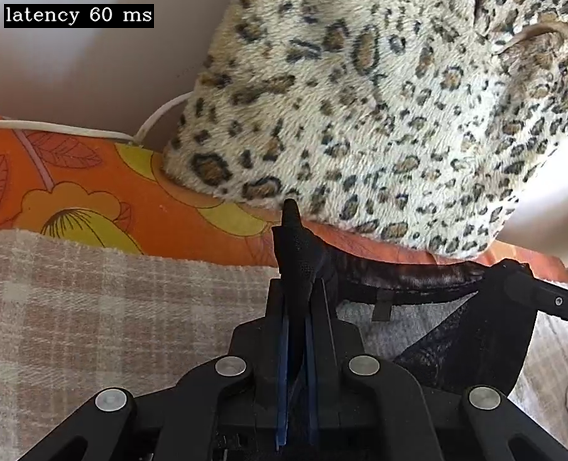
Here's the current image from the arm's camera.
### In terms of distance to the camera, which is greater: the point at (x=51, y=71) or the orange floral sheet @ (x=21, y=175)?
point at (x=51, y=71)

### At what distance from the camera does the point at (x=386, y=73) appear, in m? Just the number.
0.234

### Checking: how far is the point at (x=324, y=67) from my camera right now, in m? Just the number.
0.226

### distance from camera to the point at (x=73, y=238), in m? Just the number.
0.184

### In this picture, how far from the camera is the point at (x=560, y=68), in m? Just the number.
0.266

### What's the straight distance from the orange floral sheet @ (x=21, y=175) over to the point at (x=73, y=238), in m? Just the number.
0.051

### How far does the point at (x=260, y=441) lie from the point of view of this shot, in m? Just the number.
0.069

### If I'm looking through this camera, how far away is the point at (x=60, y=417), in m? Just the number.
0.129

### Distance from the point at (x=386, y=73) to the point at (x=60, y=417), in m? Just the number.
0.266

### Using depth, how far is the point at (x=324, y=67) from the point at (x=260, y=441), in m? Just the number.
0.215

